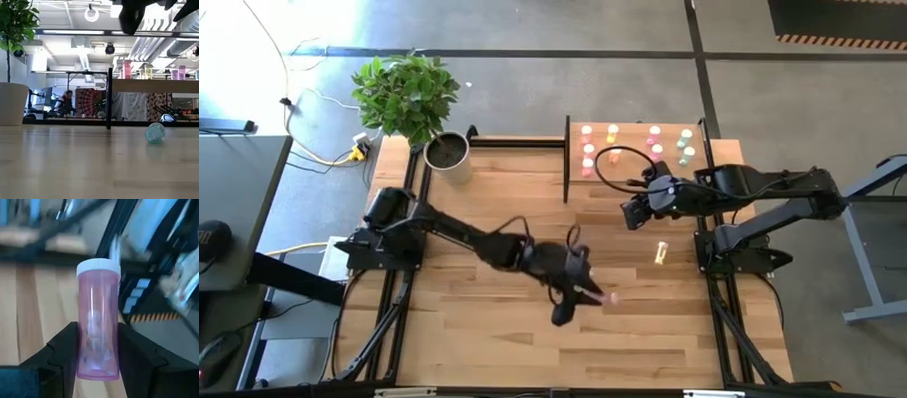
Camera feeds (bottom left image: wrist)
* **the pink medicine bottle at pixel (98, 323) - width:** 0.02 metres
* **object length the pink medicine bottle at pixel (98, 323):** 0.06 metres
* **viewer distance to the pink medicine bottle at pixel (98, 323):** 0.10 metres
